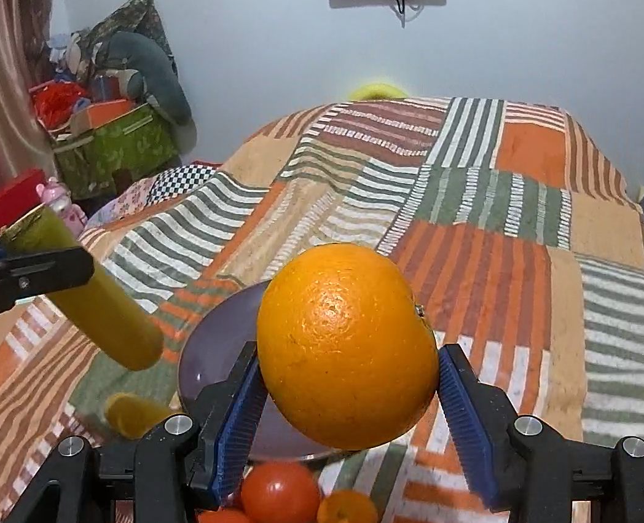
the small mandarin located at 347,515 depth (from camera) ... 17.1 cm
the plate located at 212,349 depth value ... 31.0 cm
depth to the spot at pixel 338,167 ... 53.5 cm
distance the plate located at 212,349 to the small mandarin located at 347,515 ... 18.5 cm
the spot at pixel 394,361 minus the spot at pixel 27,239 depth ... -4.4 cm
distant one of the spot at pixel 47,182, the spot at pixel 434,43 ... The spot at pixel 434,43
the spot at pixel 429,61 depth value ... 115.7 cm
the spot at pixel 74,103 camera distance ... 130.1 cm
